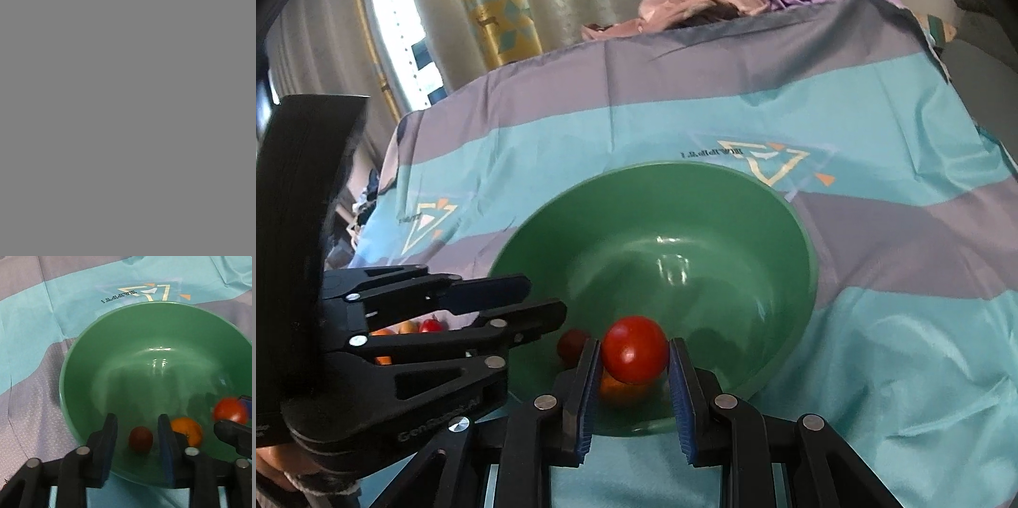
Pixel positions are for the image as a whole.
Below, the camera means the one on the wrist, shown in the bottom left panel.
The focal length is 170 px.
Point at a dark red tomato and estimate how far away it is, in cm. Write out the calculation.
Position in the image: (140, 439)
Edge pixels: (128, 440), (153, 440)
Size in pixels = 153 - 128 = 25 px
Real size ~ 2.5 cm
Distance = focal length * real size / size in pixels = 170 * 2.5 / 25 = 17.0 cm
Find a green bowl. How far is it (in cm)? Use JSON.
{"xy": [111, 339], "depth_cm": 20.7}
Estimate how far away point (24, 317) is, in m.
0.298
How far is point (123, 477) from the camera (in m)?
0.096
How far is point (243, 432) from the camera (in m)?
0.087
